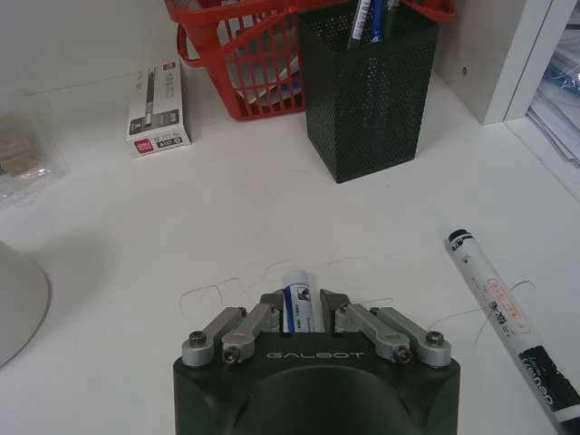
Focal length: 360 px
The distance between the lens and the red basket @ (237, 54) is 11.7 inches.
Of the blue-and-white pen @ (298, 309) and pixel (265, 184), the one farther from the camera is pixel (265, 184).
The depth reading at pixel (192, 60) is 11.7 inches.
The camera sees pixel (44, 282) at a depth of 10.2 inches.
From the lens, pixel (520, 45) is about 10.3 inches away.
